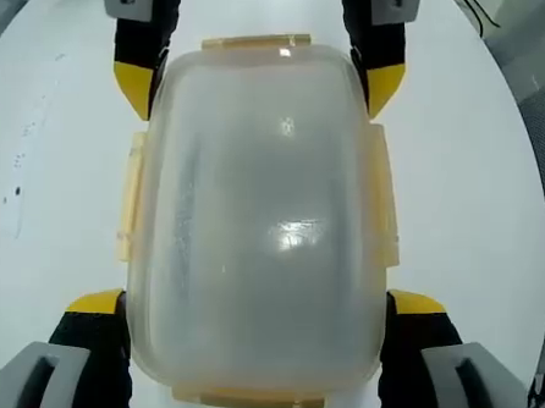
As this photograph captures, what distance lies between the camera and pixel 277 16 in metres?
0.216

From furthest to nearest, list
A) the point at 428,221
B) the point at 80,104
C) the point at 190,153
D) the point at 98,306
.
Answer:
1. the point at 80,104
2. the point at 428,221
3. the point at 190,153
4. the point at 98,306

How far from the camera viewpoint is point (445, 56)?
0.200 meters

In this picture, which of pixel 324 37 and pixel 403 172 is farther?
pixel 324 37

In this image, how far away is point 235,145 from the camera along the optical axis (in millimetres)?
140

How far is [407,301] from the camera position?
0.317 ft

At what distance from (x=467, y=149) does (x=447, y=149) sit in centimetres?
2.5

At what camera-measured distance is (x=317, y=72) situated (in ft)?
0.467

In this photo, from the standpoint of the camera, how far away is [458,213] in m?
0.163

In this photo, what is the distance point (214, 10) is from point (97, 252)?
273 millimetres

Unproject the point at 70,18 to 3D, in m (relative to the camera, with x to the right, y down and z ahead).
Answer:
(-0.368, -0.318, 0.262)

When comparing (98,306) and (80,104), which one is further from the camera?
(80,104)

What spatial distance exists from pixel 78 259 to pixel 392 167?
0.855ft

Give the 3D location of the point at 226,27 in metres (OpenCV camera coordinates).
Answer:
(-0.047, -0.178, 0.215)

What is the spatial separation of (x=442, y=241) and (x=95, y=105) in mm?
332

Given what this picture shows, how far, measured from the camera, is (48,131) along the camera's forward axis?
202 mm

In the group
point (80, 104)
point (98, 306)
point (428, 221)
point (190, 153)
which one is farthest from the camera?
point (80, 104)

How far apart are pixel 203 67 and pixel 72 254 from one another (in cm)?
18.6

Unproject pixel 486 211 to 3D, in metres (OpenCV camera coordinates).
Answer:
(0.179, 0.013, 0.161)

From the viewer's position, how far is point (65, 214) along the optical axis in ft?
0.585

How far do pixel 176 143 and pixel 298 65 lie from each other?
88 millimetres

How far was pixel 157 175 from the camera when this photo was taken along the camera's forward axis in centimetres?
13.3

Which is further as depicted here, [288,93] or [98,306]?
[288,93]
